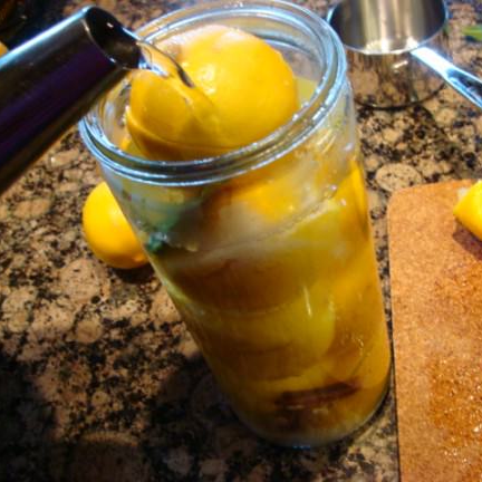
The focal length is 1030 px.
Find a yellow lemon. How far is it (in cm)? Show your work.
Location: (215, 100)
Edges: (128, 129), (289, 67)
Size in pixels = sqrt((289 - 128)^2 + (129 - 67)^2) = 173 px
Real size ≈ 6.5 cm
Depth = focal length * real size / size in pixels = 1030 * 6.5 / 173 = 38.7 cm
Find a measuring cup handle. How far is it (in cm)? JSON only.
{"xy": [470, 86], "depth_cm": 57.4}
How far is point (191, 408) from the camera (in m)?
0.516
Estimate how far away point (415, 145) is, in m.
0.606
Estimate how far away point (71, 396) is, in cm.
53.1
